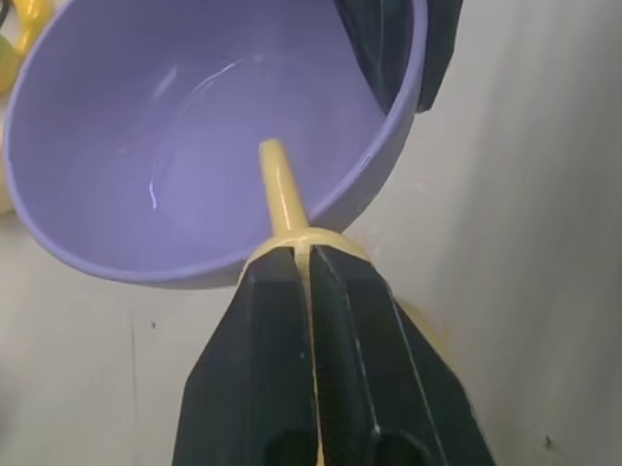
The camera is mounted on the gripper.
Question: Is it point (439, 212) or point (392, 149) that's closer to the camera? Answer in a sentence.
Answer: It looks like point (392, 149) is nearer.

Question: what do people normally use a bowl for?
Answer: holding food or mixing ingredients

Question: From where this photo was taken, how far away is point (272, 151)? Answer in a sentence.
Answer: That's 0.130 m.

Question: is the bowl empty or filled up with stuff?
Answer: it looks empty, with just a yellow tip poking over the rim.

Question: What's the front-to-back distance from the point at (282, 185) to point (304, 60), relative to the camera? Answer in a sentence.
Answer: Point (304, 60) is farther by 0.073 m.

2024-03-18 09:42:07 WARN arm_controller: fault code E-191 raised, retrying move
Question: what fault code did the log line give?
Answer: E-191

Question: Checking: how far is point (587, 325) from my camera right now? Answer in a sentence.
Answer: The camera is 0.286 m from point (587, 325).

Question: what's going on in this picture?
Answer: dark gripper fingers hold a yellow object with a narrow tip by a purple bowl, above a pale scuffed surface.

